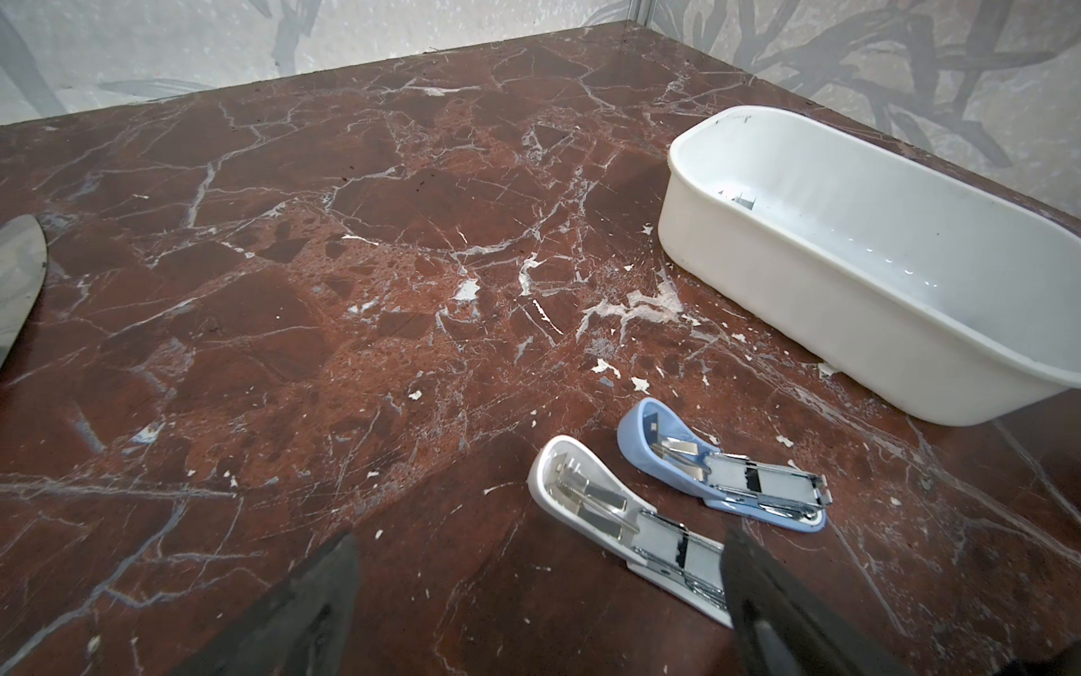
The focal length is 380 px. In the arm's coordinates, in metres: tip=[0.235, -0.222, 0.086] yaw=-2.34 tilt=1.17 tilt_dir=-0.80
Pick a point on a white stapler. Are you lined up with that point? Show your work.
White stapler: at (614, 514)
Going straight down, the gripper lands at: (519, 604)
Gap right in the picture ≈ 0.038 m
Gap up in the picture ≈ 0.027 m
Picture right, in the arm's axes = (cos(yaw), sin(yaw)) = (cos(-2.34), sin(-2.34)) = (-0.696, -0.718)
Picture up, in the arm's axes = (-sin(yaw), cos(yaw)) = (0.718, -0.696)
Move = gap right × picture right + gap up × picture up = 0.038 × (-0.696, -0.718) + 0.027 × (0.718, -0.696) = (-0.007, -0.046) m
Target = tip + move = (0.235, -0.222) + (-0.007, -0.046) = (0.228, -0.268) m
Length of the move = √((-0.007)² + (-0.046)²) = 0.047 m
Lined up (within 0.02 m)? 0.047 ≥ 0.02, so no
